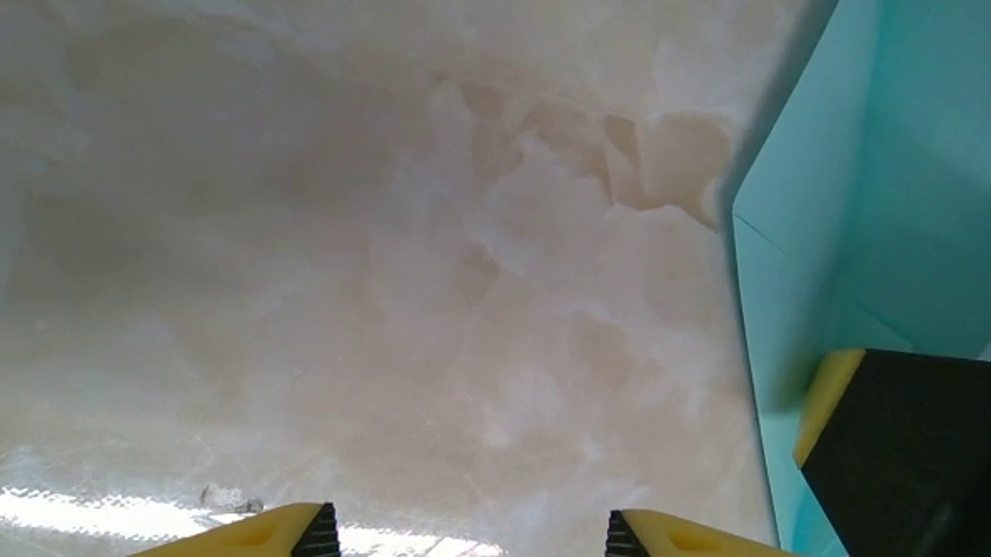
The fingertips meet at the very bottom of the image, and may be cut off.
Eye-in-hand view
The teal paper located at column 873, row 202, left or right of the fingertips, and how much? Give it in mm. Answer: right 118 millimetres
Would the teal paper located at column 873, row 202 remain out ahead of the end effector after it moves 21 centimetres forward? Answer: no
